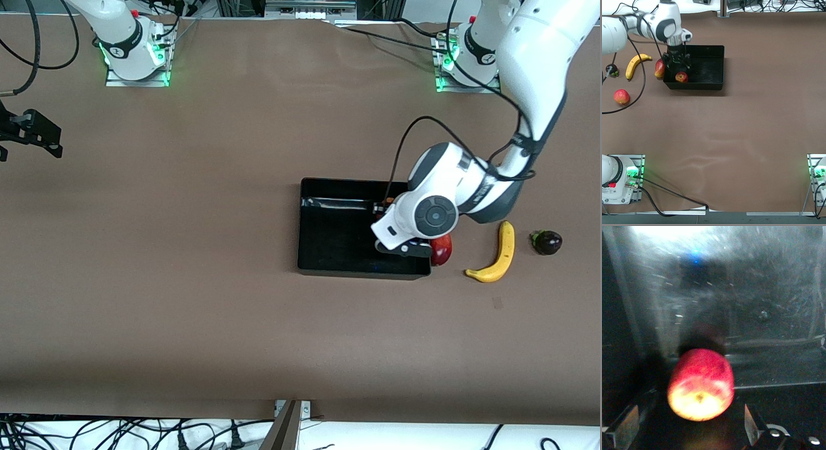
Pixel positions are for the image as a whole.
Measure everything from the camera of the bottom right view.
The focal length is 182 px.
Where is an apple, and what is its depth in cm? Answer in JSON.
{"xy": [701, 384], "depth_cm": 17.7}
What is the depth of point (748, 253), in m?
0.173
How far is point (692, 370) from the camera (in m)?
0.182
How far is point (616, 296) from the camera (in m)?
0.173
